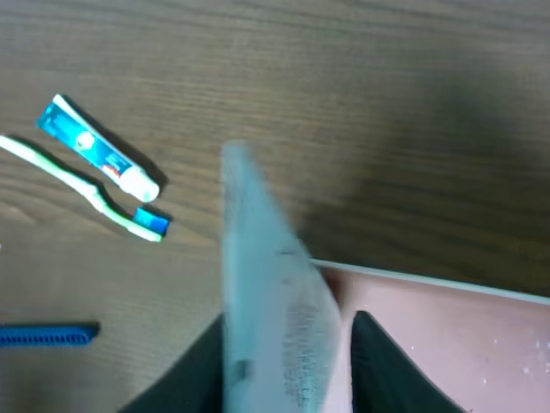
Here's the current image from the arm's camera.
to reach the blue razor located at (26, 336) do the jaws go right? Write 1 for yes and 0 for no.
0
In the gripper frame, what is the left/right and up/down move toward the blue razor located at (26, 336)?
left by 198 mm and down by 130 mm
